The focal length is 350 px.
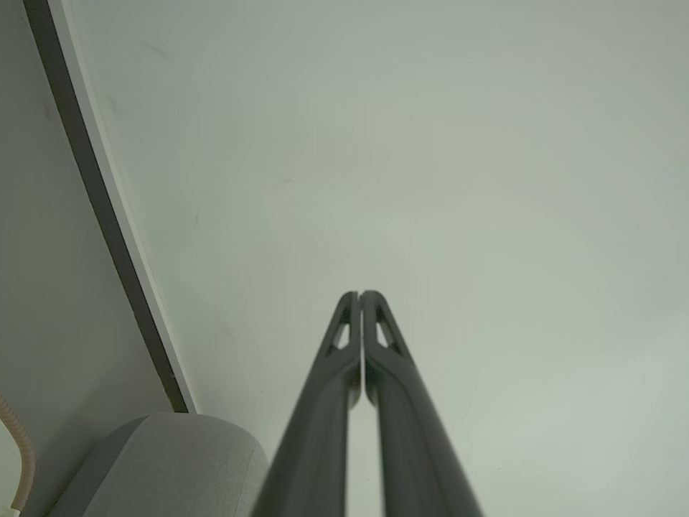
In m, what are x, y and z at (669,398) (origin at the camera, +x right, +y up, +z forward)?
(0.849, -0.366, 0.844)

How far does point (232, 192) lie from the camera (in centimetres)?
66.3

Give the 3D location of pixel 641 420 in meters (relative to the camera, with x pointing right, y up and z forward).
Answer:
(0.816, -0.443, 0.889)

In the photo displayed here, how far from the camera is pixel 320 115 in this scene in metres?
0.594

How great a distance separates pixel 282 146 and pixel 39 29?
0.415 m

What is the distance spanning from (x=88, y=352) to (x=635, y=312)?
1138 mm

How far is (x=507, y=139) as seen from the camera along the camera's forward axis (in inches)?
23.29

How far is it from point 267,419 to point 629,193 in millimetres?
997

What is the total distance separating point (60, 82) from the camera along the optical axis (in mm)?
582

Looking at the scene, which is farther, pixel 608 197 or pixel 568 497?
pixel 568 497

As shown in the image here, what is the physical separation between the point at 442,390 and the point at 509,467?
16.53 inches

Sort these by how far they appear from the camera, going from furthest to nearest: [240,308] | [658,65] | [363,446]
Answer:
1. [363,446]
2. [240,308]
3. [658,65]

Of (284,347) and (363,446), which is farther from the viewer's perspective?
(363,446)

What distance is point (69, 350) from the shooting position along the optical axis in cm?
62.6

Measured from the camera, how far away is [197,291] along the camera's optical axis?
2.545ft

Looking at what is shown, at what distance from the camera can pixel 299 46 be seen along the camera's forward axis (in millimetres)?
548

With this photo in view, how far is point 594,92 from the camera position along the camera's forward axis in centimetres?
54.5

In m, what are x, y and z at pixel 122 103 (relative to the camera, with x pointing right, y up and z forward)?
(-0.375, 0.262, 0.600)

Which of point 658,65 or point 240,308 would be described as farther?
point 240,308

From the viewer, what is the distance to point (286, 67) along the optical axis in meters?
0.563

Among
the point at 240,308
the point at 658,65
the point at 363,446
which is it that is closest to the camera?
the point at 658,65

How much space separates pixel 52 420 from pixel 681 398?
1.413 metres

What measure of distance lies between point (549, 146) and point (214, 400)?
97.7 cm
